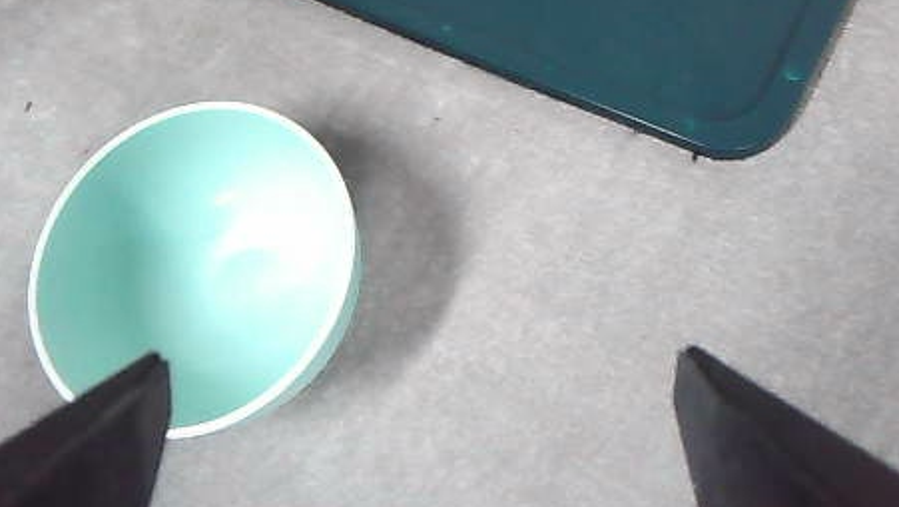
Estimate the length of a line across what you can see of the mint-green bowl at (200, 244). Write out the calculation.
True span ≈ 11.8 cm
Opposite edges: (51, 211), (348, 320)
Apparent span = √((348 − 51)² + (320 − 211)²) = 316 px
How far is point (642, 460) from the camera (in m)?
0.307
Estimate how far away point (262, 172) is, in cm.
37.1
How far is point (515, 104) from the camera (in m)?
0.370
